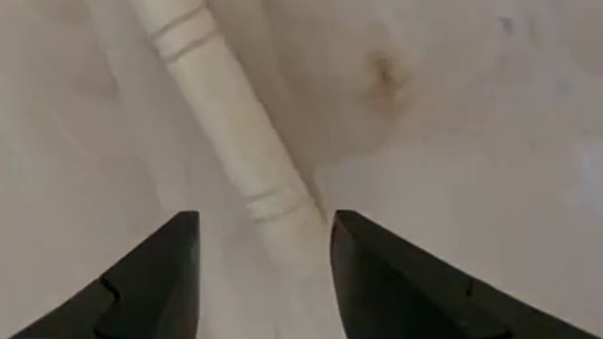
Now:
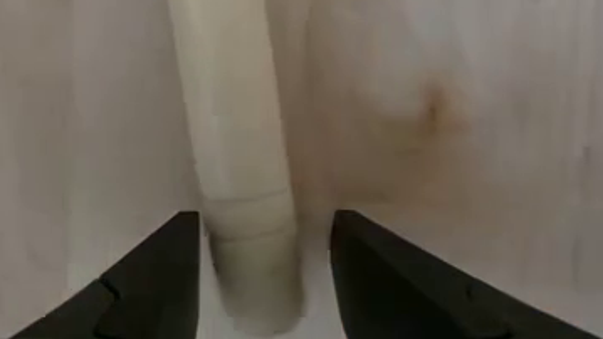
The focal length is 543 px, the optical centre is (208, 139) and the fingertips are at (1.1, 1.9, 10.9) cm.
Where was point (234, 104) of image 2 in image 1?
[243, 138]
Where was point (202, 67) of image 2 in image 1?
[213, 121]
